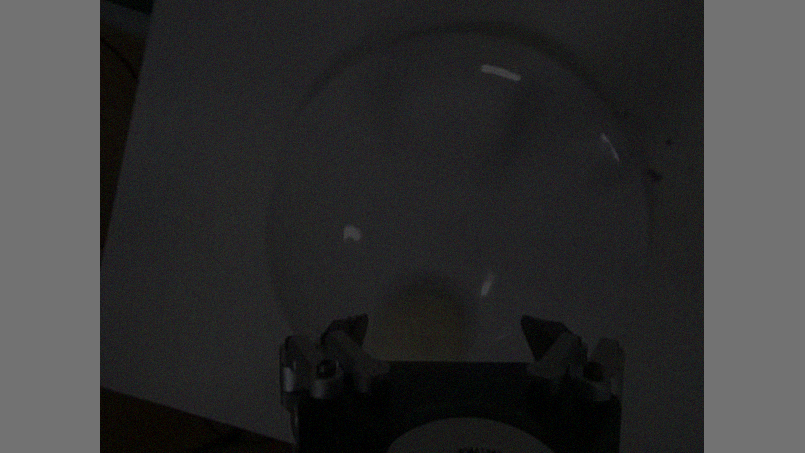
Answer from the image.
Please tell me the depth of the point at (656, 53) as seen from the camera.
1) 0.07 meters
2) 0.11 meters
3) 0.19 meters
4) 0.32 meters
4)
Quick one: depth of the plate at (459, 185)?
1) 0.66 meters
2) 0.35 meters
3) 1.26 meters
2)
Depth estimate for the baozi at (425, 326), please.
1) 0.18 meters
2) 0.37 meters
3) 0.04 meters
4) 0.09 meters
2)
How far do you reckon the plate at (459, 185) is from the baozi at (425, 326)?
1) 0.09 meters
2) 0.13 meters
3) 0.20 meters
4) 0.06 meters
2)
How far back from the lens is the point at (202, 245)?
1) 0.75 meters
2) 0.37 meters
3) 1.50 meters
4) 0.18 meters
2)
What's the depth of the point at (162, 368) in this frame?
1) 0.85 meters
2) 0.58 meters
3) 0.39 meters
3)
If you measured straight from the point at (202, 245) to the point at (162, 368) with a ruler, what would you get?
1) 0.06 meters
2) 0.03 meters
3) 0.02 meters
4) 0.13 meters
4)
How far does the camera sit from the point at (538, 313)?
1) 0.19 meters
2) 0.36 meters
2)
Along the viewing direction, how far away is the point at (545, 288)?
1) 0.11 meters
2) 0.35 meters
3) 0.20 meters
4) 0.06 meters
2)
